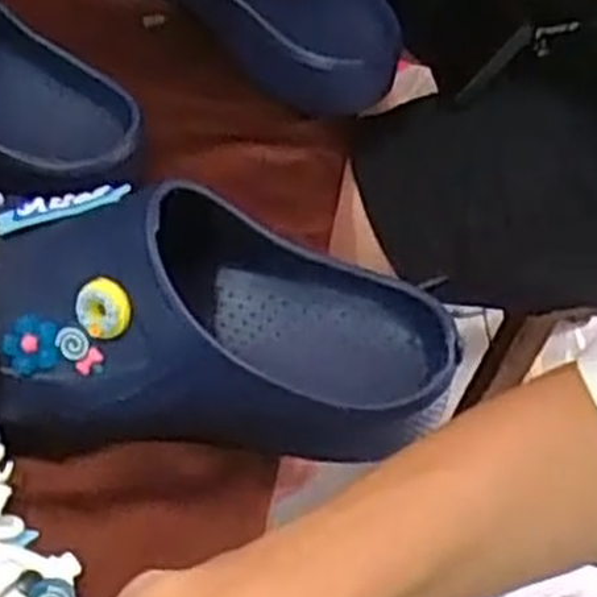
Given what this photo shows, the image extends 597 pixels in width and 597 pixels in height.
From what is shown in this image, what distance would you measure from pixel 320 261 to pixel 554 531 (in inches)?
6.87

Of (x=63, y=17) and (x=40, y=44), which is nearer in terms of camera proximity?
(x=40, y=44)

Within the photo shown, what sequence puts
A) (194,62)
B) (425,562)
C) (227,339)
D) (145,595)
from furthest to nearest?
(194,62) > (227,339) > (425,562) > (145,595)

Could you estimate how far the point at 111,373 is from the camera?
42.6 centimetres

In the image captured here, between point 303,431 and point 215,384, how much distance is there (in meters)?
0.05

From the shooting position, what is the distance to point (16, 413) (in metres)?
0.45

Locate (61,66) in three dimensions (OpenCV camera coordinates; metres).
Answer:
(-0.135, -0.132, 0.558)

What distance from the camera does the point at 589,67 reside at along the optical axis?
0.60m

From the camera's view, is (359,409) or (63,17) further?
(63,17)

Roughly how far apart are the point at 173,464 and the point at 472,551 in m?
0.17

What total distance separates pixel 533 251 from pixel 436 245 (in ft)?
0.20

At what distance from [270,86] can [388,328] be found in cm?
20.5

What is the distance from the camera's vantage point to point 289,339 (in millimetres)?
478

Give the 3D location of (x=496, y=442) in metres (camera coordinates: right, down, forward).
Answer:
(0.066, 0.048, 0.341)

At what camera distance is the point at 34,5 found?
70.9 centimetres

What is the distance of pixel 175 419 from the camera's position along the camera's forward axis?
0.44m

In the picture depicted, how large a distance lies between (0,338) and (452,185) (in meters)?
0.32

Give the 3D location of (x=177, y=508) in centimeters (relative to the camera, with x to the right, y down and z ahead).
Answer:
(-5.4, 9.3, 44.5)

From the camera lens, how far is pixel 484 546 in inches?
13.04

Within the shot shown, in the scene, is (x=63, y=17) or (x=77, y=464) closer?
(x=77, y=464)

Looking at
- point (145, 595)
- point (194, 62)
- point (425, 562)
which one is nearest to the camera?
point (145, 595)

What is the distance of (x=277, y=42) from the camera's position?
0.59 metres

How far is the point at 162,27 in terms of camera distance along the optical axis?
658 mm
